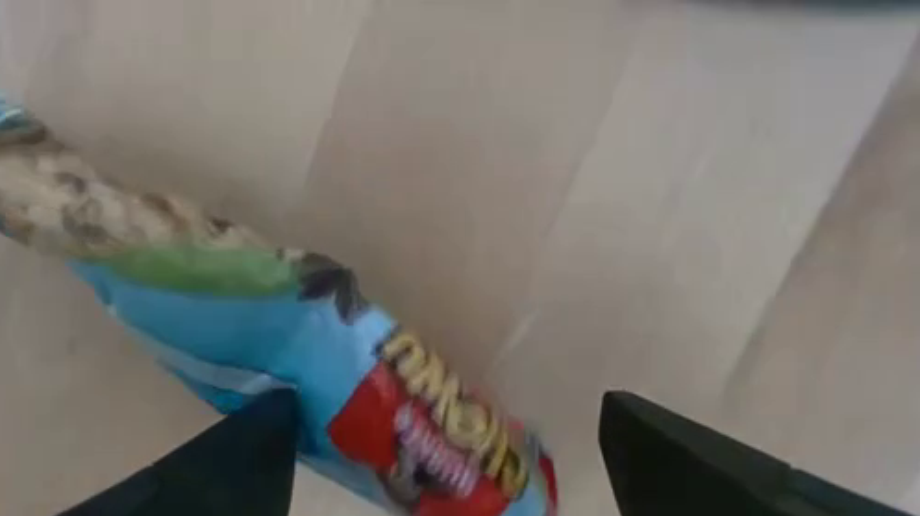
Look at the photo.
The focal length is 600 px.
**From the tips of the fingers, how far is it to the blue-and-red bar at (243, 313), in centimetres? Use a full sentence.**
The gap between the jaw tips and the blue-and-red bar at (243, 313) is about 4.2 centimetres.

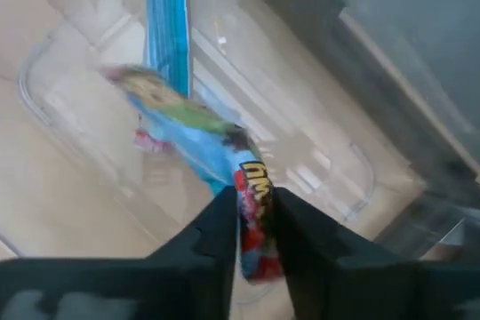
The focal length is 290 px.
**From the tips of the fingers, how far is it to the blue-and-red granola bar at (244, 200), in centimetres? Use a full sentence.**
The gap between the jaw tips and the blue-and-red granola bar at (244, 200) is about 1.4 centimetres.

